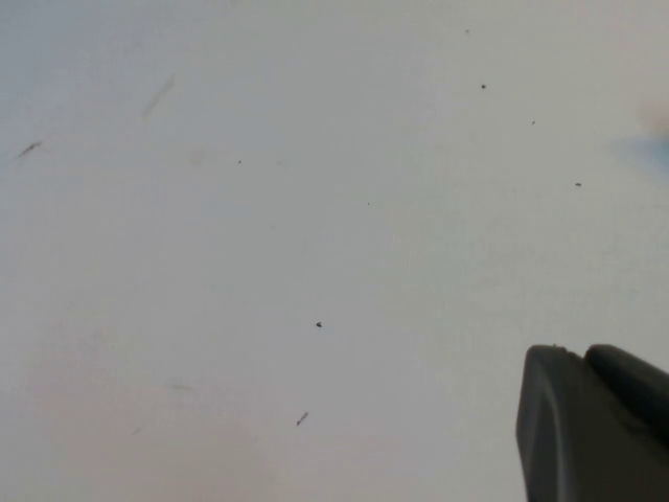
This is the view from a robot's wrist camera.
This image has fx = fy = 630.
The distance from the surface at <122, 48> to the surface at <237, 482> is 38.6 cm.
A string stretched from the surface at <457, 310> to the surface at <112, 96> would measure 30.1 cm.
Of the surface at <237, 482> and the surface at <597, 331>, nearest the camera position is the surface at <237, 482>.
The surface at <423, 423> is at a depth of 24.8 cm.
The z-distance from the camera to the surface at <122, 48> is 50.1 cm.
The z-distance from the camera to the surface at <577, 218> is 32.6 cm.
